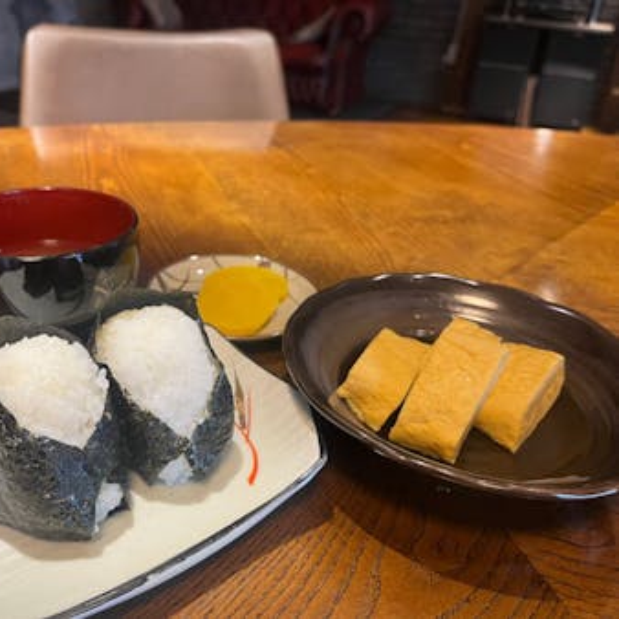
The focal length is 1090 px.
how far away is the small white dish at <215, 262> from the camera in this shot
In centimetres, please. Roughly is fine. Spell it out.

sixty-eight centimetres

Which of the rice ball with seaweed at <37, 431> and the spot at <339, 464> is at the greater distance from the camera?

the spot at <339, 464>

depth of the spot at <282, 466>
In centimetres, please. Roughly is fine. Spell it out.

fifty centimetres

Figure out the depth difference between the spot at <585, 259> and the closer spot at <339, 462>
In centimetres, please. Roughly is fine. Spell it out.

nineteen centimetres

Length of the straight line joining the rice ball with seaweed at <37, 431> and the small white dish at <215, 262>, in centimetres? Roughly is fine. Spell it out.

twenty-five centimetres

